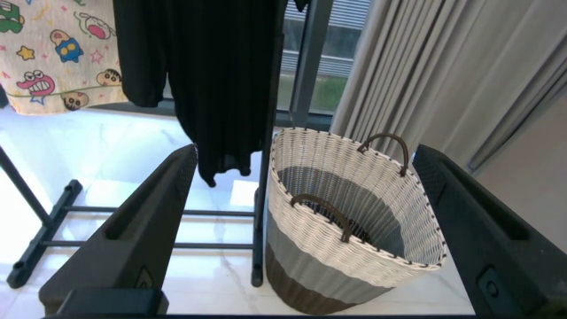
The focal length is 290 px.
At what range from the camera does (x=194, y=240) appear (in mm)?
1022

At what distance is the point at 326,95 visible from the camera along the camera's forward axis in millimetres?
1567

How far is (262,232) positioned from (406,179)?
532 mm

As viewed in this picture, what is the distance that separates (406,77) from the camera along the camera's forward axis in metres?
1.164

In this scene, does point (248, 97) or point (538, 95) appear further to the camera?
point (538, 95)

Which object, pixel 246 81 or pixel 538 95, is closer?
pixel 246 81

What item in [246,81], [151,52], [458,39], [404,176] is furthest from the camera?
[458,39]

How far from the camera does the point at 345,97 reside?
4.114 ft

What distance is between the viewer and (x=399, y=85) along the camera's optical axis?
46.77 inches

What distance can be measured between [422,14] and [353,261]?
2.980ft

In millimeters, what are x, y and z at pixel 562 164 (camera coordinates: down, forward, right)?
(9, 1126, 1123)

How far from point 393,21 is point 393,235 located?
30.00 inches

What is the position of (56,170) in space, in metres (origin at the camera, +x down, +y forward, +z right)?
(0.034, 1.137, -0.909)

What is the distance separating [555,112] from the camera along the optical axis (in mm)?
1206

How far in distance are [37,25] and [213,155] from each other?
41.4 centimetres

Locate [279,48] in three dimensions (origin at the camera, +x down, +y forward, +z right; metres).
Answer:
(-0.242, 0.608, -0.005)

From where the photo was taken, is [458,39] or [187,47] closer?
[187,47]

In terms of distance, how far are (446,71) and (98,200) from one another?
1457 mm

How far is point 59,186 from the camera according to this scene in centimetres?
108.7

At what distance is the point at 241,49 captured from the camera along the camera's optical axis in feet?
1.913

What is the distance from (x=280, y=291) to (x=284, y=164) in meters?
0.392

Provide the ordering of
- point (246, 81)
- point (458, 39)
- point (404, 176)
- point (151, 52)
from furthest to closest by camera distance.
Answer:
1. point (458, 39)
2. point (404, 176)
3. point (246, 81)
4. point (151, 52)

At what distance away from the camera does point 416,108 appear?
1.274 m
